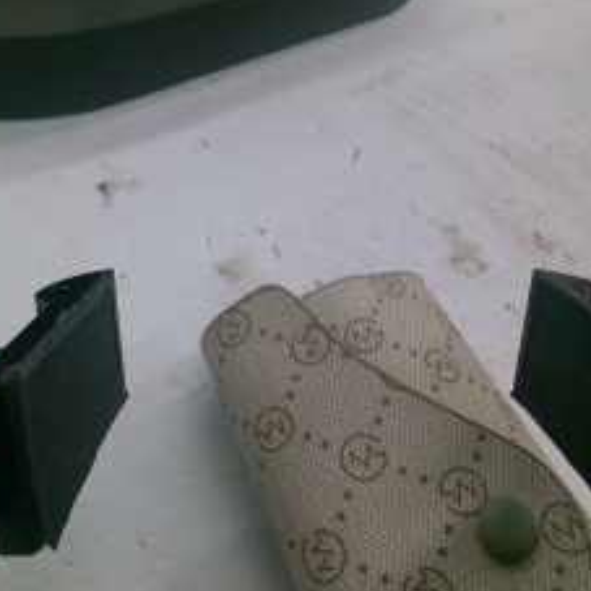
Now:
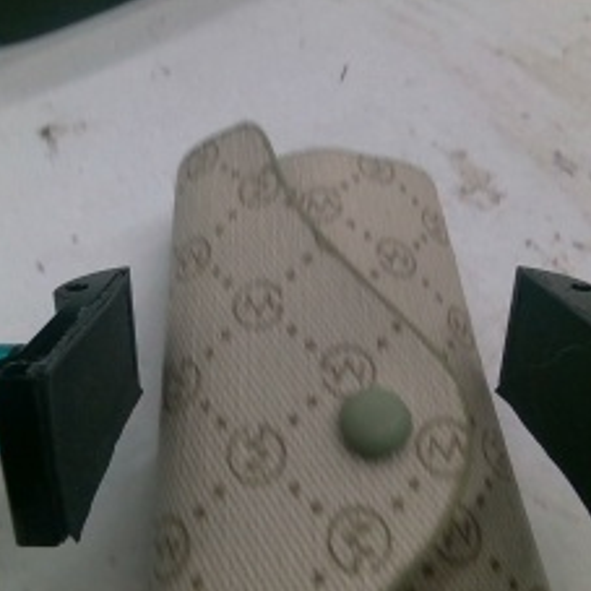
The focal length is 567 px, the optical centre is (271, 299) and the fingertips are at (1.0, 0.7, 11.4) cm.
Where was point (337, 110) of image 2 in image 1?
[349, 185]
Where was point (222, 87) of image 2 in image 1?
[253, 160]
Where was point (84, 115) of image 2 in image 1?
[136, 176]
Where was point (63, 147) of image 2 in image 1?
[117, 200]
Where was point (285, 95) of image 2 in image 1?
[305, 170]
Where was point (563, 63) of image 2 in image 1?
[545, 159]
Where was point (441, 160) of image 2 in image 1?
[436, 232]
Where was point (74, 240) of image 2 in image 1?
[122, 277]
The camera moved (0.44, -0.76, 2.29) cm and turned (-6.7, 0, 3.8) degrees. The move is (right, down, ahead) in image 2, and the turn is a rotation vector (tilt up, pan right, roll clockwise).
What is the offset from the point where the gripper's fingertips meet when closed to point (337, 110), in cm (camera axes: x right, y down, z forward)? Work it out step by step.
In image 1: (349, 185)
Lens distortion: small
Without the rotation = (349, 185) rotated by (6.7, 0, -3.8) degrees = (341, 109)
Shift in x = 341 - 337 = 4 px, too small to triangulate
Depth ≈ 16.8 cm
Right of the camera = (x - centre x) * depth / focal length = (337 - 271) * 16.8 / 567 = 2.0 cm
Down from the camera = (y - centre y) * depth / focal length = (110 - 299) * 16.8 / 567 = -5.6 cm
From the fingertips = (right, down, depth) - fingertips = (2.0, -5.6, 16.8) - (1.0, 0.7, 11.4) = (1.0, -6.3, 5.4) cm
Would the fingertips close on that exact spot? no
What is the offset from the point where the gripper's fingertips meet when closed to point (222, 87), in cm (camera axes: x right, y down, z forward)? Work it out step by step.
In image 1: (253, 160)
Lens distortion: small
Without the rotation = (253, 160) rotated by (6.7, 0, -3.8) degrees = (241, 89)
Shift in x = 241 - 222 = 19 px
Pixels from centre = 241 - 271 = -30 px
Depth = (focal length * move right - pixels from centre * move ahead) / shift = (567 * 0.44 - (-30) * 2.29) / 19 = (249.48 - (-68.7)) / 19 = 318.18 / 19 = 16.7 cm
Right of the camera = (x - centre x) * depth / focal length = (222 - 271) * 16.7 / 567 = -1.4 cm
Down from the camera = (y - centre y) * depth / focal length = (87 - 299) * 16.7 / 567 = -6.2 cm
From the fingertips = (right, down, depth) - fingertips = (-1.4, -6.2, 16.7) - (1.0, 0.7, 11.4) = (-2.4, -6.9, 5.3) cm
Would the fingertips close on that exact spot? no
